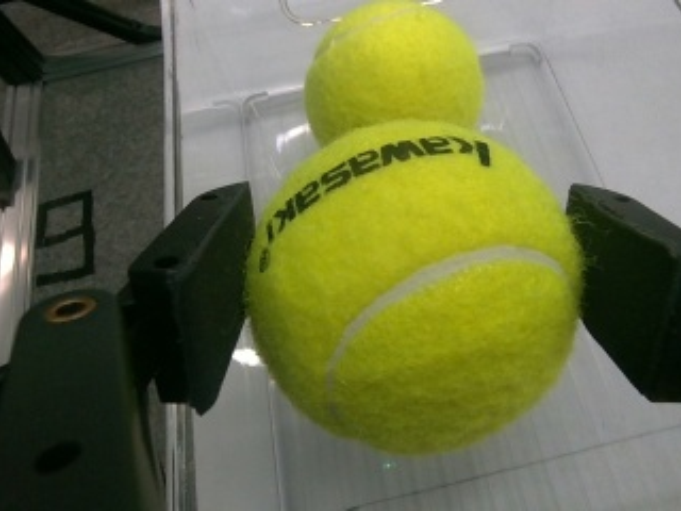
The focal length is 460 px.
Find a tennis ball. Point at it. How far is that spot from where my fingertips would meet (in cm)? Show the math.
Where the fingertips would meet: at (399, 235), depth ~ 10.8 cm
Tennis ball: at (413, 265), depth ~ 7.6 cm
Ahead = object depth - fingertip depth = 7.6 - 10.8 = -3.2 cm
Right of the fingertips ~ 0.1 cm
Down from the fingertips ~ 0.6 cm
Total distance = sqrt(ahead**2 + right**2 + down**2) = sqrt((-3.2)**2 + 0.1**2 + 0.6**2) = 3.3 cm
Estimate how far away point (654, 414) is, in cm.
16.4
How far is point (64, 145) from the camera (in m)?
1.066
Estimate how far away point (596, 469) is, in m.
0.158
